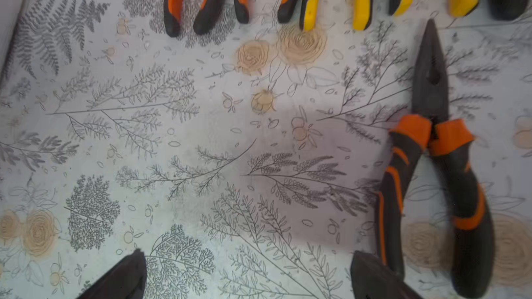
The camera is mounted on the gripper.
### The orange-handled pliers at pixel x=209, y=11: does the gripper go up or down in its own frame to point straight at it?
up

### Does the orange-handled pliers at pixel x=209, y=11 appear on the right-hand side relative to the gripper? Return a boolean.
false

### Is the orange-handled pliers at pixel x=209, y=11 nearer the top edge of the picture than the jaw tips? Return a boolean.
true

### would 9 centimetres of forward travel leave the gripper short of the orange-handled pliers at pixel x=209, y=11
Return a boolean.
true

